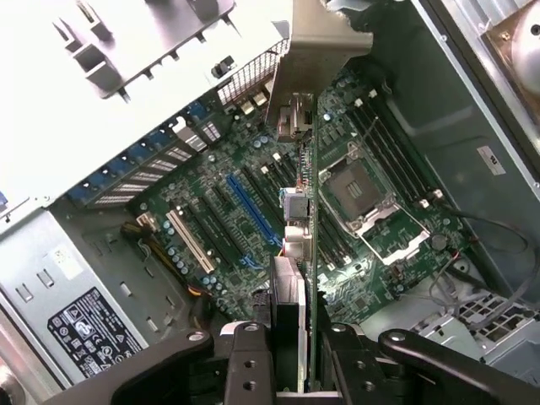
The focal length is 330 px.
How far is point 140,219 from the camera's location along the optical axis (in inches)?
14.88

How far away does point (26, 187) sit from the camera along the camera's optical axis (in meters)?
0.26

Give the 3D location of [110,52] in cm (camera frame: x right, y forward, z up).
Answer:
(-19.7, 40.7, 19.1)

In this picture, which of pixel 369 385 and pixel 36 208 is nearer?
pixel 369 385

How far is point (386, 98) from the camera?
0.40 m

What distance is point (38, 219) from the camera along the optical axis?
10.01 inches

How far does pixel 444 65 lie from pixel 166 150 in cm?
24.6

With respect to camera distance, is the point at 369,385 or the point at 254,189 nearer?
the point at 369,385

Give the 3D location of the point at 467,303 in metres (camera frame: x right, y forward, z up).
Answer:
(0.254, 0.422, -0.124)

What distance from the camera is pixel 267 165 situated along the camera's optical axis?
39.8 cm

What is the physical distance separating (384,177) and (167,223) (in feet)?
0.88

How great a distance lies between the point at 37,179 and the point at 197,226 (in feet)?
0.58

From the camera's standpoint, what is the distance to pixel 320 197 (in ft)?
1.33

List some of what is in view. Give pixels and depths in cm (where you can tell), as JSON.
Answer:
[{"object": "gpu", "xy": [305, 253]}, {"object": "empty processor socket", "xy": [353, 191], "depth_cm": 40.6}, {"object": "motherboard", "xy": [253, 210], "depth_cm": 39.8}]

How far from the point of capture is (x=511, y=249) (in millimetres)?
355

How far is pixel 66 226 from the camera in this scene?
262mm

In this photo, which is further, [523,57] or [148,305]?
[523,57]

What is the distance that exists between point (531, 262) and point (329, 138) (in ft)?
0.82
